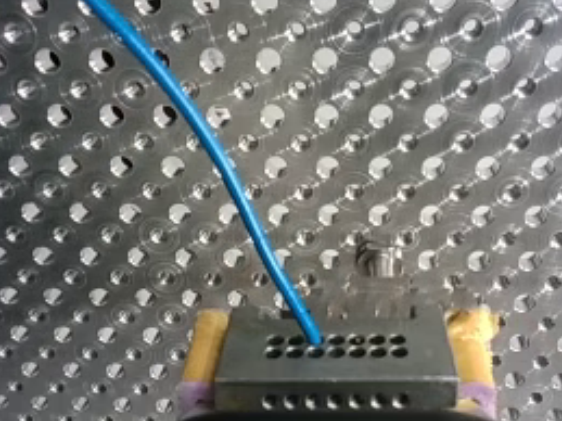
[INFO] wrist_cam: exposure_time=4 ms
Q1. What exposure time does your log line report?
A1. 4 ms

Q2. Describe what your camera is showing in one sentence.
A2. A blue cable runs down to a grey block with rows of holes, in front of a shiny metal surface covered in a pattern of holes.

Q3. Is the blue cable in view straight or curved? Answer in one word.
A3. Curved

Q4. When you look at this picture and think about how far things are from the camera, which would you say is nearer, pixel (150, 311) or pixel (413, 159)?
A4. pixel (413, 159)

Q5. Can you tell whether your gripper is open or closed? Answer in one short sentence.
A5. No, I can't clearly see gripper fingers, so I can't tell whether it is open or closed.

Q6. Could you tell me how far apart pixel (413, 159) and the spot at (378, 261) really are? I need it in inches. Roughly is fine.
A6. 2

Q7. How far is it from pixel (521, 192) over to pixel (409, 226)? I need it in inches. Roughly is fine.
A7. 2

